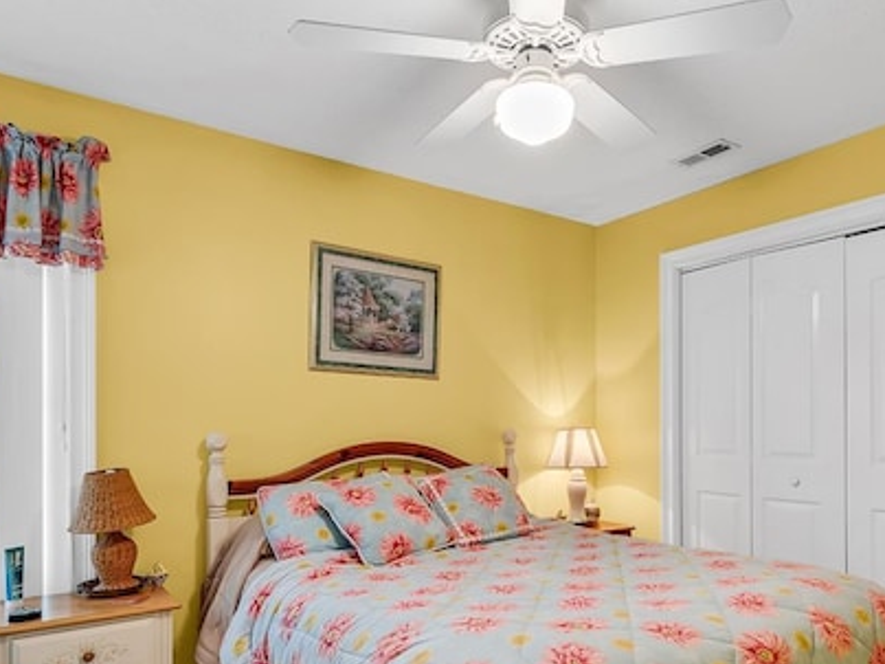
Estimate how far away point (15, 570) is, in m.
2.484
